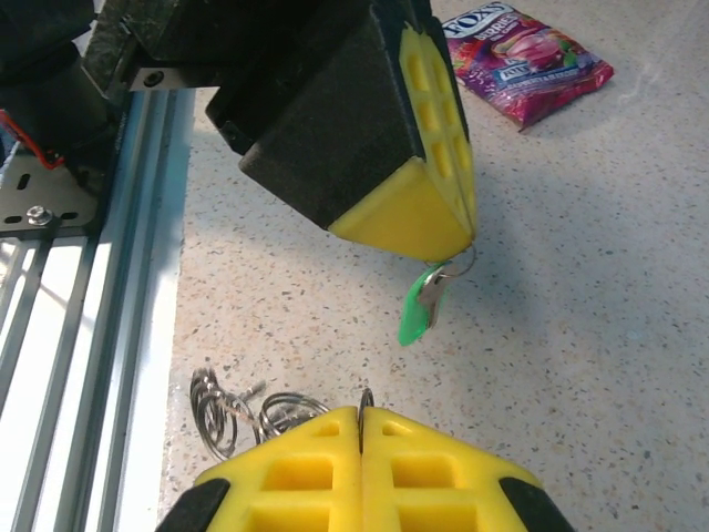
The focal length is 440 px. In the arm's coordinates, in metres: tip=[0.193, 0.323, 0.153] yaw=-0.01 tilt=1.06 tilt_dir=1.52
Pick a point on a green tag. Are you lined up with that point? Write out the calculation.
Green tag: pixel (414, 315)
Spot straight below the gripper: (340, 507)
Gap right in the image ≈ 0.022 m
Gap up in the image ≈ 0.047 m
Image right, in the arm's axes = (cos(yaw), sin(yaw)) = (cos(-0.01), sin(-0.01)) = (1.000, -0.010)
Image up, in the arm's axes = (-sin(yaw), cos(yaw)) = (0.010, 1.000)
Move = gap right · image right + gap up · image up = 0.022 · (1.000, -0.010) + 0.047 · (0.010, 1.000) = (0.022, 0.047) m
New position = tip + move = (0.193, 0.323) + (0.022, 0.047) = (0.215, 0.370) m
Length of the move = √(0.022² + 0.047²) = 0.052 m
Lined up (within 0.02 m)? 0.052 ≥ 0.02, so no
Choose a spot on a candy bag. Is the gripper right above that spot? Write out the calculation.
Candy bag: pixel (527, 69)
Spot straight below the gripper: (340, 507)
Gap right in the image ≈ 0.155 m
Gap up in the image ≈ 0.333 m
Image right, in the arm's axes = (cos(yaw), sin(yaw)) = (cos(-0.01), sin(-0.01)) = (1.000, -0.010)
Image up, in the arm's axes = (-sin(yaw), cos(yaw)) = (0.010, 1.000)
Move = gap right · image right + gap up · image up = 0.155 · (1.000, -0.010) + 0.333 · (0.010, 1.000) = (0.158, 0.331) m
New position = tip + move = (0.193, 0.323) + (0.158, 0.331) = (0.351, 0.654) m
Length of the move = √(0.158² + 0.331²) = 0.367 m
Lined up (within 0.02 m)? 0.367 ≥ 0.02, so no
